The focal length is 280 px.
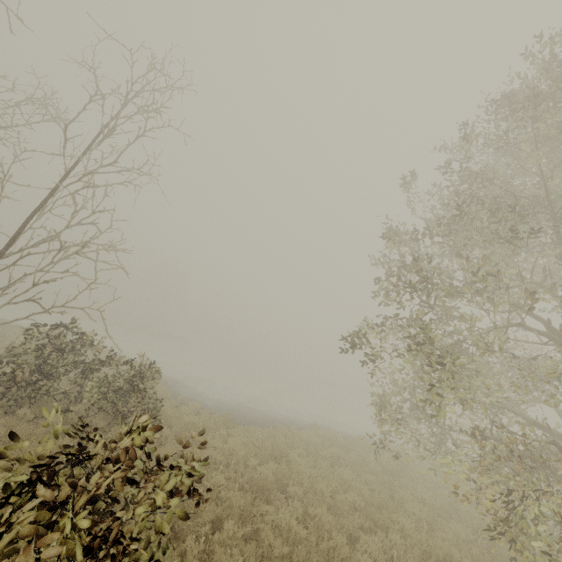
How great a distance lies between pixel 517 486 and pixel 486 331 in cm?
295

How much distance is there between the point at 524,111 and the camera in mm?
6891

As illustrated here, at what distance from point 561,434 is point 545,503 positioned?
15.8ft

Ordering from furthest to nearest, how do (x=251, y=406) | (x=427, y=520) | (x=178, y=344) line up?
1. (x=178, y=344)
2. (x=251, y=406)
3. (x=427, y=520)

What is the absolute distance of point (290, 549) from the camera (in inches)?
216

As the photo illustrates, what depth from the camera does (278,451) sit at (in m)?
9.90

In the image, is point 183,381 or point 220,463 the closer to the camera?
point 220,463

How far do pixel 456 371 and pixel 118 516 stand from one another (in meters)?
6.73

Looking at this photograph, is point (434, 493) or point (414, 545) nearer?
point (414, 545)

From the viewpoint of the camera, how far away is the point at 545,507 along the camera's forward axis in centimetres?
467

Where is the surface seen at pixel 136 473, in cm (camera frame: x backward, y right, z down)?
(-268, -138, 184)

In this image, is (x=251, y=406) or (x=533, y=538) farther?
(x=251, y=406)

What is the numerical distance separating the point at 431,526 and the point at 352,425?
1478 centimetres

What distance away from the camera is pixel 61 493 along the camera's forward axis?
1814 mm

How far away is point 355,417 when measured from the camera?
27641 mm

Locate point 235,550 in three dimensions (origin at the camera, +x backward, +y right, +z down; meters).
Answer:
(-4.77, -0.77, 4.56)

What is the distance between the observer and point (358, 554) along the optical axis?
5516 millimetres

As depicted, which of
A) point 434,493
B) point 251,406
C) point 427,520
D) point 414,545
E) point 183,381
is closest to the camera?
point 414,545

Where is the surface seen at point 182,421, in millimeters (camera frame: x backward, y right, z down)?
(-10312, -3625, 5140)
